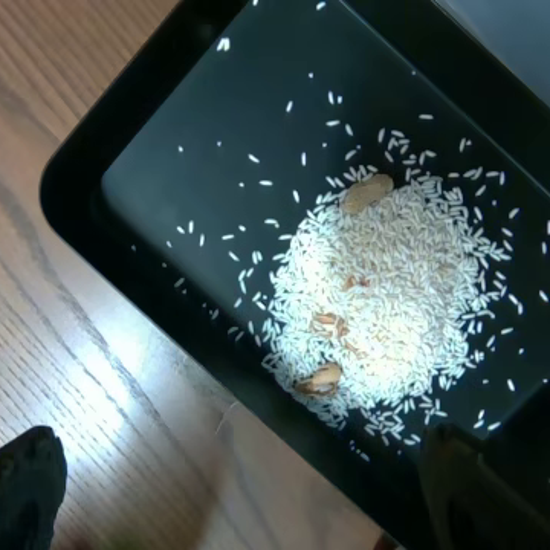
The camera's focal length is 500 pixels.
The straight-line distance between the gripper tips and the black tray at x=384, y=52 is 22.3 cm.
